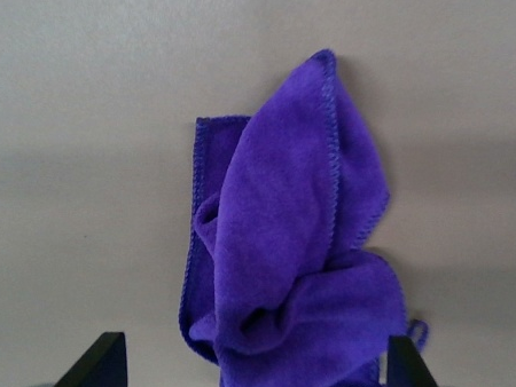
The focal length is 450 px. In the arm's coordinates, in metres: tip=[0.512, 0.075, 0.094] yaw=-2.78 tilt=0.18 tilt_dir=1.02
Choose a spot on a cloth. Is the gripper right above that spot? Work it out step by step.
Cloth: at (289, 306)
Going straight down, the gripper lands at: (277, 296)
Error right in the picture: about 0.004 m
Error up in the picture: about -0.012 m
Picture right, in the arm's axes = (cos(yaw), sin(yaw)) = (cos(-2.78), sin(-2.78)) = (-0.935, -0.354)
Picture up, in the arm's axes = (-sin(yaw), cos(yaw)) = (0.354, -0.935)
Move = error right * picture right + error up * picture up = 0.004 * (-0.935, -0.354) + (-0.012) * (0.354, -0.935) = (-0.008, 0.010) m
New position = tip + move = (0.512, 0.075) + (-0.008, 0.010) = (0.504, 0.085) m
Distance to move = sqrt((-0.008)^2 + 0.010^2) = 0.013 m
Lined up (within 0.02 m)? 0.013 < 0.02, so yes
